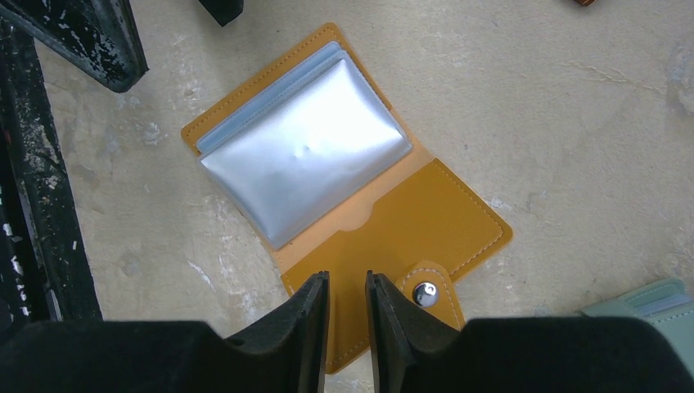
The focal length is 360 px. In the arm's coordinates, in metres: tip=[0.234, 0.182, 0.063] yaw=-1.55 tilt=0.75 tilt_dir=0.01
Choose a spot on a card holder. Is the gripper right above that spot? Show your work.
Card holder: pixel (408, 227)
Where the gripper would land: (347, 277)
Error right in the image ≈ 0.029 m
Error up in the image ≈ 0.023 m
Image right, in the arm's axes = (cos(yaw), sin(yaw)) = (cos(-1.55), sin(-1.55)) = (0.021, -1.000)
Image up, in the arm's axes = (-sin(yaw), cos(yaw)) = (1.000, 0.021)
Move = error right · image right + error up · image up = 0.029 · (0.021, -1.000) + 0.023 · (1.000, 0.021) = (0.024, -0.029) m
Target = tip + move = (0.234, 0.182) + (0.024, -0.029) = (0.258, 0.153) m
Length of the move = √(0.024² + (-0.029)²) = 0.038 m
Lined up (within 0.02 m)? 0.038 ≥ 0.02, so no
